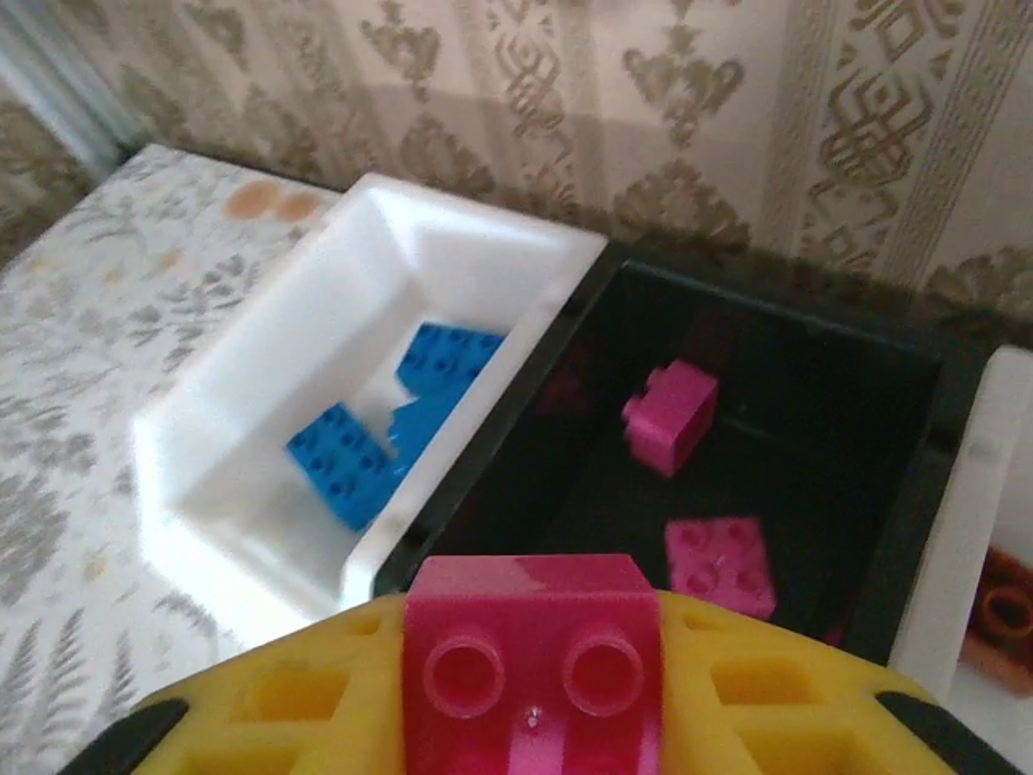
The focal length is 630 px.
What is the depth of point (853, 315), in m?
0.191
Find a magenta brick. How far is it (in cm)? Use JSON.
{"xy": [715, 556], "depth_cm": 21.3}
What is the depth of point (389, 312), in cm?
30.8
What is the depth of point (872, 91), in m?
0.209
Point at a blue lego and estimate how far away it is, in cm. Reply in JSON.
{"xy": [339, 456], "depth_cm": 26.8}
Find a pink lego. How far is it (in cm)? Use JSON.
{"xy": [533, 662], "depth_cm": 7.2}
